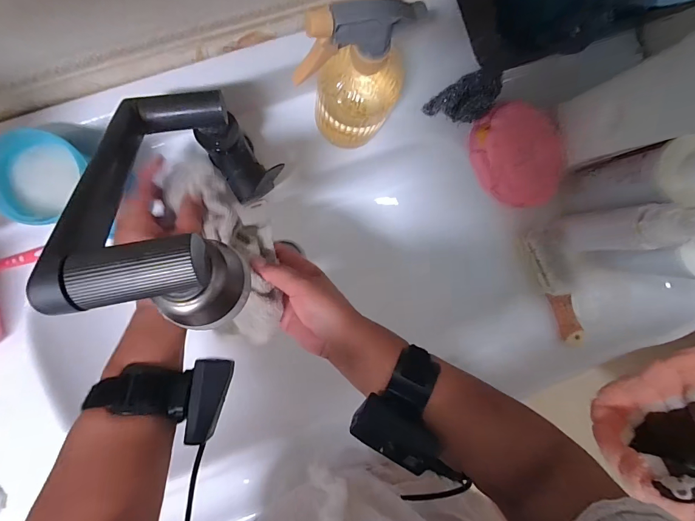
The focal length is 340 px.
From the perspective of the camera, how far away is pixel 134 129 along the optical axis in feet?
0.827

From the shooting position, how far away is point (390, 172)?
488 mm

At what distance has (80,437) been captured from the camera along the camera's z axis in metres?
0.254

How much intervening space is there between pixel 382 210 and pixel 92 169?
1.200ft

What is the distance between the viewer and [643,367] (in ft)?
1.512

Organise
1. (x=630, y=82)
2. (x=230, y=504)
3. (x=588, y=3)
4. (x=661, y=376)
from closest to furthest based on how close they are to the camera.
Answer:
(x=588, y=3) → (x=630, y=82) → (x=230, y=504) → (x=661, y=376)

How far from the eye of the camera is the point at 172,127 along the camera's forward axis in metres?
0.274

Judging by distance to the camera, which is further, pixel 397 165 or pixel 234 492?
pixel 397 165

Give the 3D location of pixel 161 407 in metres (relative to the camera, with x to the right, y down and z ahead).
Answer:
(-0.151, 0.120, 0.279)

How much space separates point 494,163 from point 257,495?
0.477 meters

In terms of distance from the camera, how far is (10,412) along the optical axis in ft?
1.259

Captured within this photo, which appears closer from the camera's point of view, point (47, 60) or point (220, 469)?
point (47, 60)

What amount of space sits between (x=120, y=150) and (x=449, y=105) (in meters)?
0.343

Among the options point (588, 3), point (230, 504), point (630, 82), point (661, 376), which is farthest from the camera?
point (661, 376)

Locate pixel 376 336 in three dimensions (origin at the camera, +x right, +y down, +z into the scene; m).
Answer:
(0.027, 0.070, 0.319)

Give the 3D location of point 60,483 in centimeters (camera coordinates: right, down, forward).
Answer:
(-19.8, 15.4, 23.6)

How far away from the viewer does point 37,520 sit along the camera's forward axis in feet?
0.733

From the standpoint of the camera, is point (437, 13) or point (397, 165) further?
point (397, 165)

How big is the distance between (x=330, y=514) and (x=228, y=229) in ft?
0.786

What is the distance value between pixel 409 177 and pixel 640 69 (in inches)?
9.91

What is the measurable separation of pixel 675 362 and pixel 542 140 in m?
0.326

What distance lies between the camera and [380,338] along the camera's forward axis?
0.318 m

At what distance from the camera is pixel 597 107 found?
1.135ft
